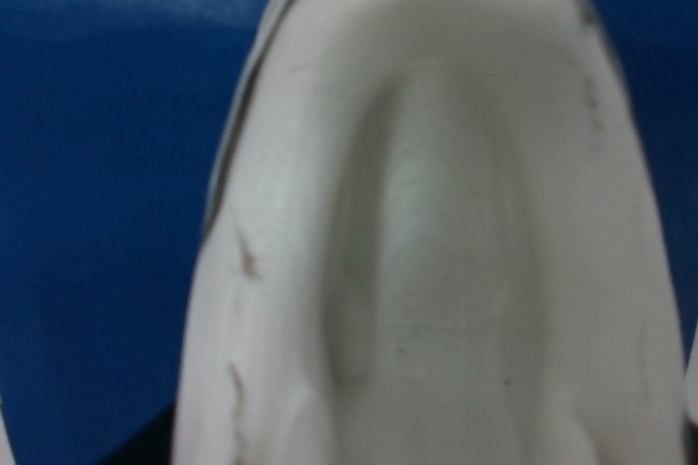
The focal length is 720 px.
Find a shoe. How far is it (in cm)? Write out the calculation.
Position in the image: (434, 345)
Edge pixels: (210, 206), (655, 206)
Apparent size = 655 − 210 = 445 px
Physical size ≈ 7.4 cm
Depth = focal length × physical size ÷ apparent size = 720 × 7.4 ÷ 445 = 12.0 cm
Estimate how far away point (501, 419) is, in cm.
11.7
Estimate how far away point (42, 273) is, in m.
0.128
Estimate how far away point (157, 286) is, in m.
0.128
